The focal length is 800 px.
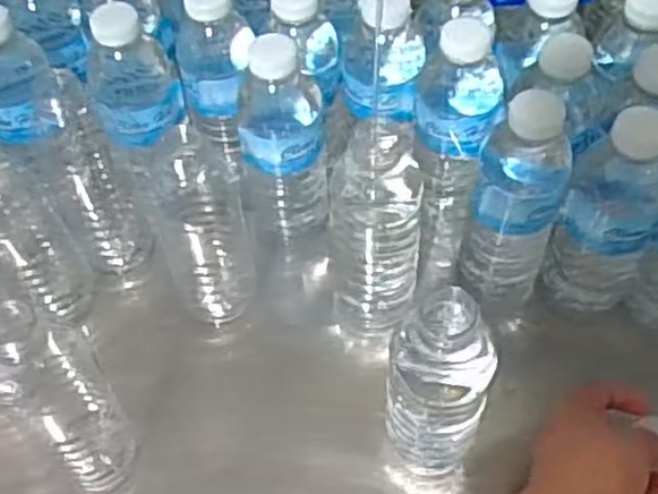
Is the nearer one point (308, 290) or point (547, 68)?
point (547, 68)

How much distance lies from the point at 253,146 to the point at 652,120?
25.1 cm

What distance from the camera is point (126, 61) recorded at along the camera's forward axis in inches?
21.42

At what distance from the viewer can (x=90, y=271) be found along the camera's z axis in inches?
23.65

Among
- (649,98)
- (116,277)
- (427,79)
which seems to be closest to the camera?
(649,98)

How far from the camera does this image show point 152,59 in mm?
554

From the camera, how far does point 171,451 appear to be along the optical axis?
22.81 inches

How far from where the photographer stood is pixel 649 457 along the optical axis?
0.439m

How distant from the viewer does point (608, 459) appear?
1.366 ft

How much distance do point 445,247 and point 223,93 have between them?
0.210 m

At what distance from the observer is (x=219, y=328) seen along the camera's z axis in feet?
2.054

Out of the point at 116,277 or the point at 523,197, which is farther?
the point at 116,277

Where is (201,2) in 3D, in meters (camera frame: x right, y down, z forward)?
(-0.085, -0.162, 0.528)

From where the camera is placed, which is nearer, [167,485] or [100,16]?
[100,16]

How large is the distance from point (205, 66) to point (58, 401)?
10.16 inches

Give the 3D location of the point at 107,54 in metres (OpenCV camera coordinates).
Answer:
(-0.149, -0.129, 0.534)

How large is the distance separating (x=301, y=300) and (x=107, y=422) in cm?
18.4

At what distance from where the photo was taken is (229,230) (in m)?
0.599

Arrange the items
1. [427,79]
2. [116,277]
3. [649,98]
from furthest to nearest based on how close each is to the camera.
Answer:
[116,277], [427,79], [649,98]

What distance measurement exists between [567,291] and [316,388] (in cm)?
22.4

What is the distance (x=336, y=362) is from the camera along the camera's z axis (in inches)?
26.29

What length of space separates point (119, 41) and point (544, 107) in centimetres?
27.3

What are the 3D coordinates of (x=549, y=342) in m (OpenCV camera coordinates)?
(0.169, 0.073, 0.610)
